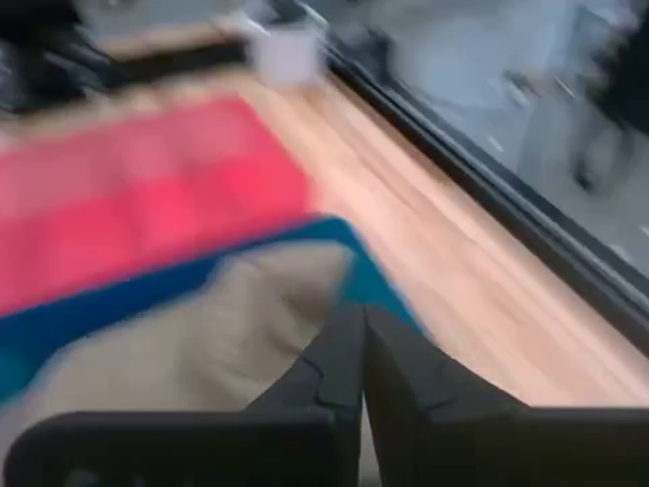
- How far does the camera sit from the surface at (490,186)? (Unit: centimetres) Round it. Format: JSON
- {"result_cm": 44}
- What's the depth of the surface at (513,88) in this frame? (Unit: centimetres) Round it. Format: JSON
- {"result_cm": 233}
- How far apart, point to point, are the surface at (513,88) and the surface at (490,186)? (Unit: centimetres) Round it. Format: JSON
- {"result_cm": 220}
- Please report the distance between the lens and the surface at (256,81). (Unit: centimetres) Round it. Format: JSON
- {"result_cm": 61}
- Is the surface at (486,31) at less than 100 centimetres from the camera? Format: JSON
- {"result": false}
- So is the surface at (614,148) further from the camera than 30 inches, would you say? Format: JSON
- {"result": true}
